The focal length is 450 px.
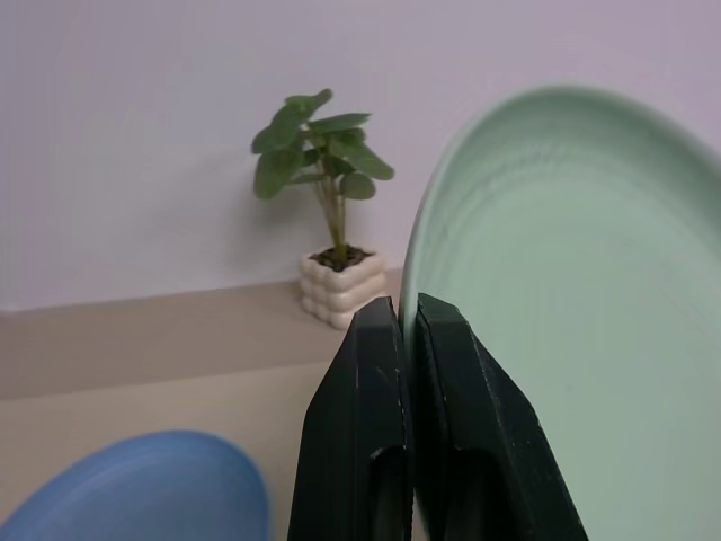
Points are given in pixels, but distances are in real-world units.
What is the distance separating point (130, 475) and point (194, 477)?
5.0 centimetres

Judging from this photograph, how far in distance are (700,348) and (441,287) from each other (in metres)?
0.117

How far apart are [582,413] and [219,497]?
29.7 centimetres

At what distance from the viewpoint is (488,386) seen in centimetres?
6.8

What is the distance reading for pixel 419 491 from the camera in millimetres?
74

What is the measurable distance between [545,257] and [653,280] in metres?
0.055

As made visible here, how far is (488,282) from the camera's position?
0.427ft

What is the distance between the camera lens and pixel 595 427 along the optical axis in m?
0.128

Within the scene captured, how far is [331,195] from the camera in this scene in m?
0.539

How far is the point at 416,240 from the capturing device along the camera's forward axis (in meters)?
0.102

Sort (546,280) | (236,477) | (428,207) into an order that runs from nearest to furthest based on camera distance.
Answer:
1. (428,207)
2. (546,280)
3. (236,477)

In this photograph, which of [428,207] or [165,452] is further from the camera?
[165,452]

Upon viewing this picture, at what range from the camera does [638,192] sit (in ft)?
0.568

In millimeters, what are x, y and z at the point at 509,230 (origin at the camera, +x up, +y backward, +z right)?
(13, -140, 47)

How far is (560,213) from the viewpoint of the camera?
153 millimetres

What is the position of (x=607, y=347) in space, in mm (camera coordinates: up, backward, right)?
(-25, -143, 80)

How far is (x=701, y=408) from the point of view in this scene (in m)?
0.151

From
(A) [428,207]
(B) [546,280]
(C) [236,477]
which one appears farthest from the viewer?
(C) [236,477]

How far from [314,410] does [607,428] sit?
4.11 inches

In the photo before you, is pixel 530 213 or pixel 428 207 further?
pixel 530 213

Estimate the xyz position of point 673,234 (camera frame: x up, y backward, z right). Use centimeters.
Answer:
(1.4, -17.6, 12.5)

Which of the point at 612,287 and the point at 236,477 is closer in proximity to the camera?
the point at 612,287

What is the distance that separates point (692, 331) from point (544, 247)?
74 mm
